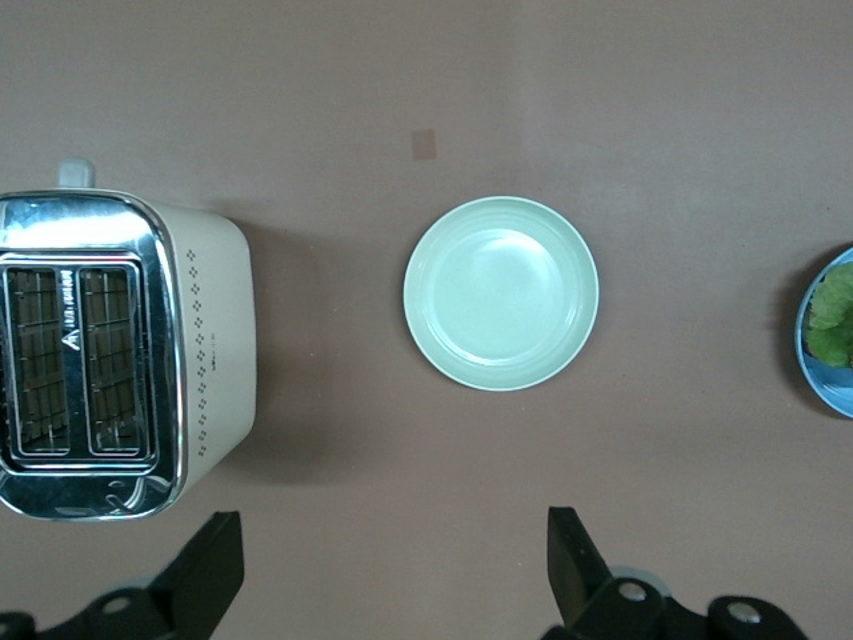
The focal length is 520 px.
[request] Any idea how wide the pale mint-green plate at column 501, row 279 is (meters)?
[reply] 0.198
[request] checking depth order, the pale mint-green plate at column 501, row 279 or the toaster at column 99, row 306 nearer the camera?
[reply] toaster
